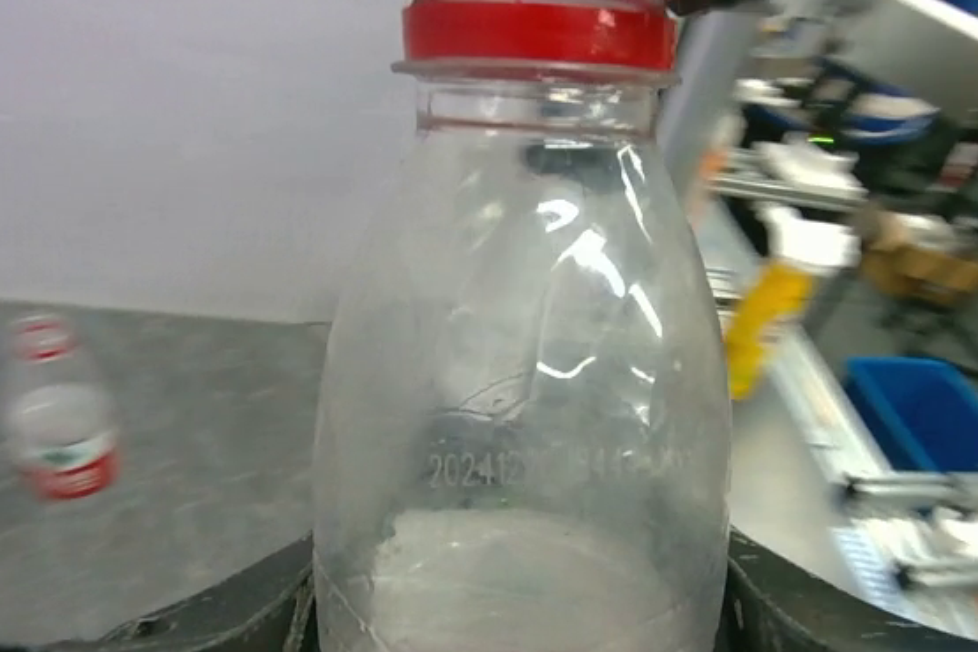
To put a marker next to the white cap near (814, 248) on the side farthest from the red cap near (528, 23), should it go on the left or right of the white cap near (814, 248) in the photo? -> right
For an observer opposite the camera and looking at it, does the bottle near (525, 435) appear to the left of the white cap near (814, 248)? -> no
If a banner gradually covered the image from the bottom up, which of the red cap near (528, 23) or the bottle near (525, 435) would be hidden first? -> the bottle
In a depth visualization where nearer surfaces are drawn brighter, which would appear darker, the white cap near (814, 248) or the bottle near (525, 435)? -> the white cap
